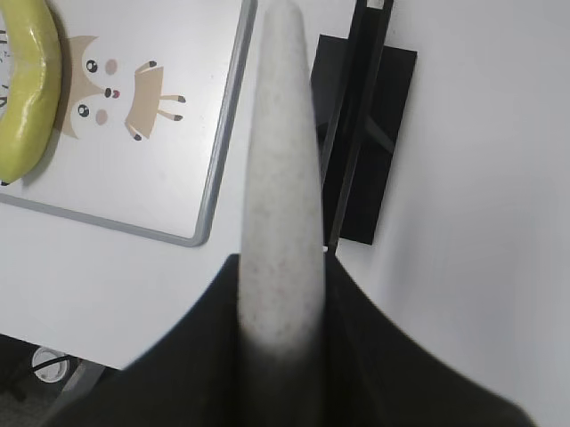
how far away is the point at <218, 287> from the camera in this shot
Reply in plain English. The z-distance from the camera to the point at <218, 287> is 0.100 m.
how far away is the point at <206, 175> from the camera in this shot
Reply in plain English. The z-distance from the camera to the point at <206, 175> is 0.361 m.
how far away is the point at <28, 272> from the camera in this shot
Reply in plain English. The z-distance from the camera to the point at <28, 272> is 0.390 m.
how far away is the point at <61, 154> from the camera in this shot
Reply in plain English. The z-distance from the camera to the point at <61, 154> is 0.376 m.
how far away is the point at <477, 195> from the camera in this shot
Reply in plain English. The z-distance from the camera to the point at <477, 195> is 0.340 m.
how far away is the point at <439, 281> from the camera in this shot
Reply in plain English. The z-distance from the camera to the point at <439, 281> is 0.347 m.
